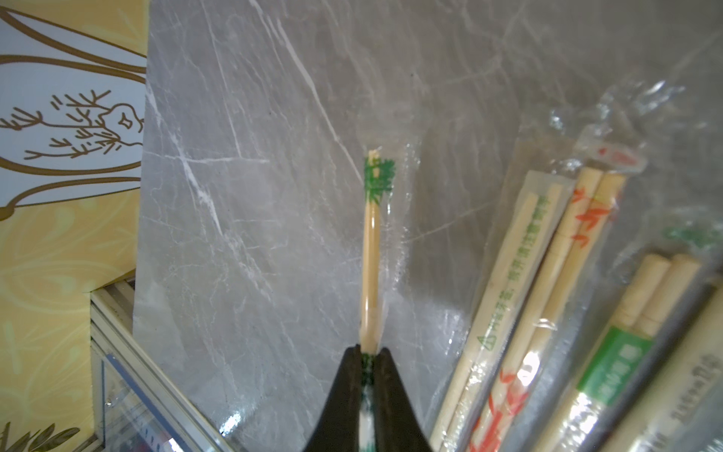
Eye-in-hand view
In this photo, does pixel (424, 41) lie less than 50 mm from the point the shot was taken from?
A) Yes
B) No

B

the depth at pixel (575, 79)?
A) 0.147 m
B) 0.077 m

B

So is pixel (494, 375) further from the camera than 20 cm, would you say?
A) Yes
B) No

B

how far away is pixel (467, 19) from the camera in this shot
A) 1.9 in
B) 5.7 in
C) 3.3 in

C

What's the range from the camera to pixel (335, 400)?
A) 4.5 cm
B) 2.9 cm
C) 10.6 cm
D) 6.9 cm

D

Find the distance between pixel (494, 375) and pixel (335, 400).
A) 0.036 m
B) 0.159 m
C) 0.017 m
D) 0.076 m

D

